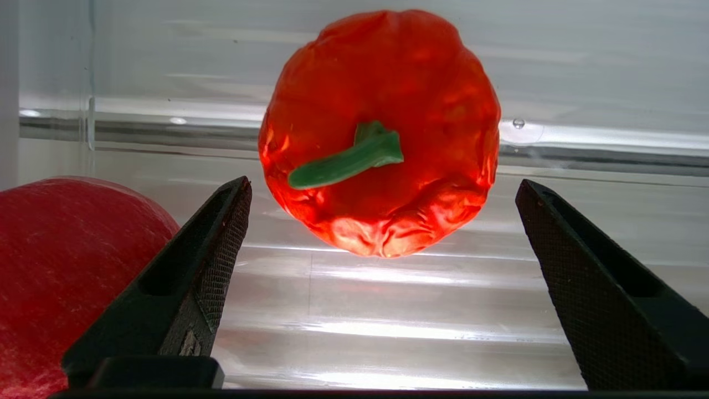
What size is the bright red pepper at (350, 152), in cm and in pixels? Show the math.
True size ≈ 7.4 cm
Edges: (276, 199), (483, 70)
Size in the image = √((483 − 276)² + (199 − 70)²) = 244 px
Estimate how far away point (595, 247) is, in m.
0.089
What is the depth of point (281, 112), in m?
0.105
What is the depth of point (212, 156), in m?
0.170
